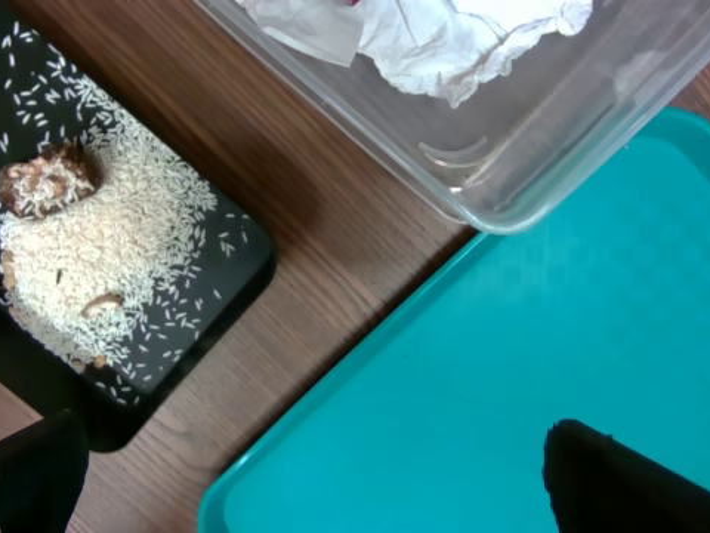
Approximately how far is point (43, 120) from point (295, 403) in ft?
0.81

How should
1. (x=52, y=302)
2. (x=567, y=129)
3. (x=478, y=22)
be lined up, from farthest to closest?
1. (x=52, y=302)
2. (x=567, y=129)
3. (x=478, y=22)

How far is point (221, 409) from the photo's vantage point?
32.9 cm

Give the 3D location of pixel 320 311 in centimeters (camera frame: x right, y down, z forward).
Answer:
(-2.3, 3.0, 31.5)

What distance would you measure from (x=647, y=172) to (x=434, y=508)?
0.844 feet

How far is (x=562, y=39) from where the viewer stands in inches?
10.89

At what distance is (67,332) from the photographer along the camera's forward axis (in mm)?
312

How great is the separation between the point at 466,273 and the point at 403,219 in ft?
0.17

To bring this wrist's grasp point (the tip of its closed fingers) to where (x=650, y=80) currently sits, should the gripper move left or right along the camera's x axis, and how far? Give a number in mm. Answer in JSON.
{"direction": "right", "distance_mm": 121}

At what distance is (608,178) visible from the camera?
0.30 m

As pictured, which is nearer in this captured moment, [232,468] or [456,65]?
[456,65]

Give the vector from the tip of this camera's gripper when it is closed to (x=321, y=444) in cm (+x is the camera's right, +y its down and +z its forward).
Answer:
(-1.5, 8.9, 23.6)

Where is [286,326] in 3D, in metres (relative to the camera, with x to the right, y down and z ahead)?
(-0.046, 0.040, 0.317)

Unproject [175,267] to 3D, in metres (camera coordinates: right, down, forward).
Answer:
(-0.117, 0.001, 0.304)

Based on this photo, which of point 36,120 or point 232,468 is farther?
point 232,468

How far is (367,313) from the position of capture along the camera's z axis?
315mm

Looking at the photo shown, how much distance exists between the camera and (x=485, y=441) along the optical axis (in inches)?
12.99

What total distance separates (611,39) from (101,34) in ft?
0.98

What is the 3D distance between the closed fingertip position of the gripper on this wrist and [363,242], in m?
0.22

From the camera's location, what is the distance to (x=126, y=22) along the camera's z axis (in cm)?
28.1

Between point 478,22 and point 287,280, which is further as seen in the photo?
point 287,280

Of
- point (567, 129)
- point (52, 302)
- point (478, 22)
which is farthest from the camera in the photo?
point (52, 302)

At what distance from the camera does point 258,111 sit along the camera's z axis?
11.46 inches

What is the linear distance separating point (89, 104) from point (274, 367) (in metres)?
0.21

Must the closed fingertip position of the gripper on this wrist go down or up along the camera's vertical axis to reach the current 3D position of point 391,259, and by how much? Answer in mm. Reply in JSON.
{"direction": "up", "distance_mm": 38}

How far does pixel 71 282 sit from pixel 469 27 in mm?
290

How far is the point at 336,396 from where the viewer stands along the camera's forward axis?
1.064 feet
